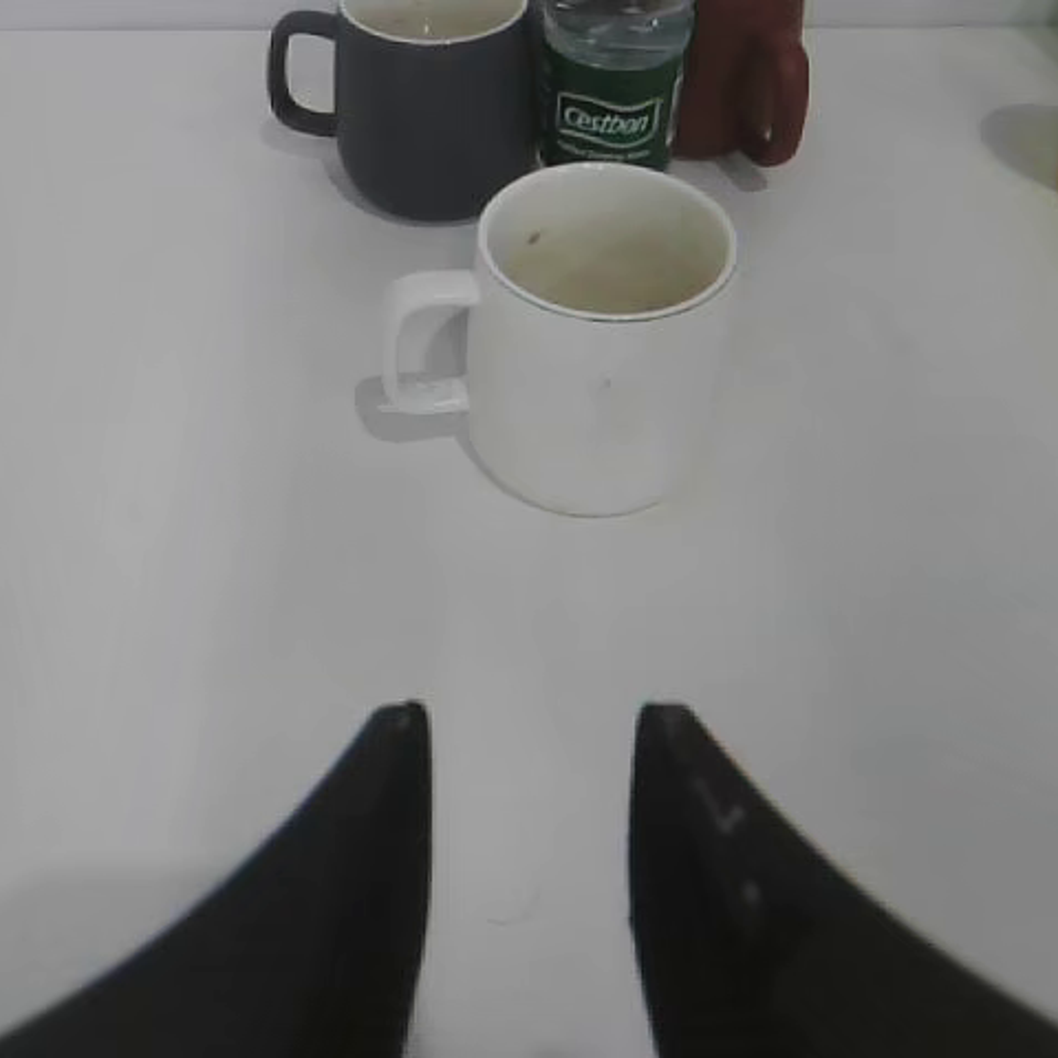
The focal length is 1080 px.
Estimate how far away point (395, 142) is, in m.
0.451
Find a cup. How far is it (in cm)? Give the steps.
Position in the image: (620, 408)
Edges: (395, 282), (720, 373)
Apparent size = √((720 − 395)² + (373 − 282)²) = 337 px
Actual size ≈ 10.8 cm
Distance = focal length × actual size / apparent size = 1080 × 10.8 / 337 = 34.6 cm
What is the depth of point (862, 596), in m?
0.349
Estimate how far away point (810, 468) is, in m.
0.387
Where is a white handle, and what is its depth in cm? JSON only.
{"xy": [419, 292], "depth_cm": 34.0}
